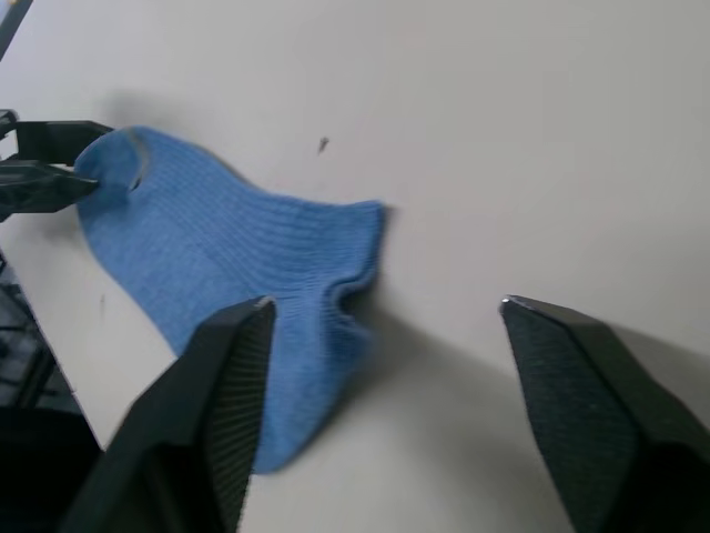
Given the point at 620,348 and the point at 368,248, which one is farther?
the point at 368,248

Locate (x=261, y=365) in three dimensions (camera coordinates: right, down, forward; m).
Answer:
(-0.019, 0.021, 0.089)

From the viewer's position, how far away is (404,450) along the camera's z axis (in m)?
0.116

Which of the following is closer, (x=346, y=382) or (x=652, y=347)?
(x=652, y=347)

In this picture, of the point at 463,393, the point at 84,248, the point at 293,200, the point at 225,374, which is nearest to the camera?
the point at 225,374

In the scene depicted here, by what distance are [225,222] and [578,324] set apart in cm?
14.8

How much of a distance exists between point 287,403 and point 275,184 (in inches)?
3.46

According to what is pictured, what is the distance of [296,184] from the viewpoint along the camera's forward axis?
17.0 cm

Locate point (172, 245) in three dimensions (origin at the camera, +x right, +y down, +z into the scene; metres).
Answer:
(-0.085, -0.009, 0.204)

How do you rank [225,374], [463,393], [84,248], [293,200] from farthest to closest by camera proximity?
[84,248] → [293,200] → [463,393] → [225,374]

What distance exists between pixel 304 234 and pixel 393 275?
0.040 meters

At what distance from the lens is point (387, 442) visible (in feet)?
0.393

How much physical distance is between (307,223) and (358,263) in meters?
0.029

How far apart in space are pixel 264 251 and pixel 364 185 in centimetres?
4.7

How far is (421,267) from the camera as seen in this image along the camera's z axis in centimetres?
12.8

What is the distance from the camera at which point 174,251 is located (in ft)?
0.663

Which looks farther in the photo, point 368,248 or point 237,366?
point 368,248

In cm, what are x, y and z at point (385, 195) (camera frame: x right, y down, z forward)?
(1.1, -2.3, 14.2)

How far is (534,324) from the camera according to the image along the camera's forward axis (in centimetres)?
8.7

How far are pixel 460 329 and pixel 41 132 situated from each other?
0.901ft

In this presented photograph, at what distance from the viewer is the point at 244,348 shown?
0.076 meters

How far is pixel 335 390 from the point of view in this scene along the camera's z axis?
0.129m

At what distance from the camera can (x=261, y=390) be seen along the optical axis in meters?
0.089
